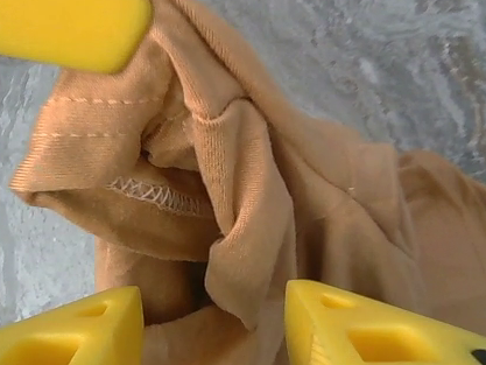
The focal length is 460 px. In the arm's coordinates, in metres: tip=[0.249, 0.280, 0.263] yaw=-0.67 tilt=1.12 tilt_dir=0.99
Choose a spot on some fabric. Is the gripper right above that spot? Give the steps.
Fabric: at (218, 195)
Spot straight below the gripper: (220, 317)
Gap right in the image ≈ 0.004 m
Gap up in the image ≈ 0.017 m
Image right, in the arm's axes = (cos(yaw), sin(yaw)) = (cos(-0.67), sin(-0.67)) = (0.784, -0.621)
Image up, in the arm's axes = (-sin(yaw), cos(yaw)) = (0.621, 0.784)
Move = gap right × image right + gap up × image up = 0.004 × (0.784, -0.621) + 0.017 × (0.621, 0.784) = (0.014, 0.011) m
Target = tip + move = (0.249, 0.280) + (0.014, 0.011) = (0.263, 0.291) m
Distance to move = √(0.014² + 0.011²) = 0.018 m
Lined up (within 0.02 m)? 0.018 < 0.02, so yes
